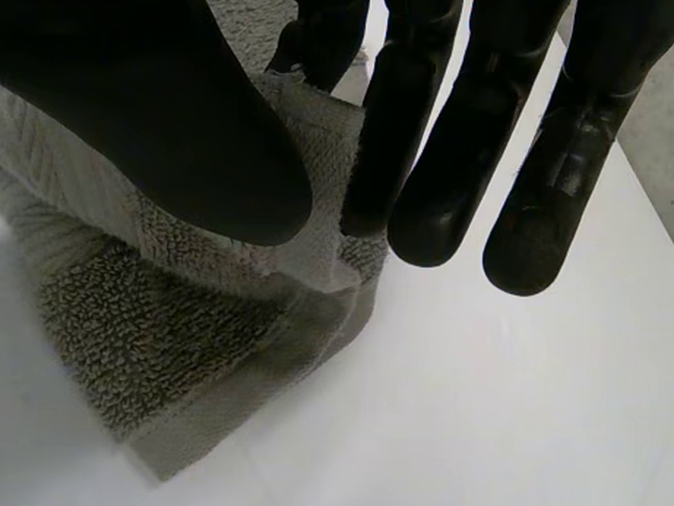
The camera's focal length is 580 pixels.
range to the surface at (2,223): 18.0 centimeters
the surface at (221,326) ↔ the surface at (426,363) distance: 11.6 centimeters
the surface at (426,363) range from camera: 27.8 centimeters
the surface at (167,442) range from camera: 18.4 centimeters
the surface at (196,484)-the surface at (449,369) closer to camera: the surface at (196,484)
the surface at (449,369) ↔ the surface at (291,487) distance: 11.3 centimeters
real distance the surface at (196,484) to the surface at (2,223): 10.3 centimeters
the surface at (291,487) distance from viewpoint: 20.7 centimeters
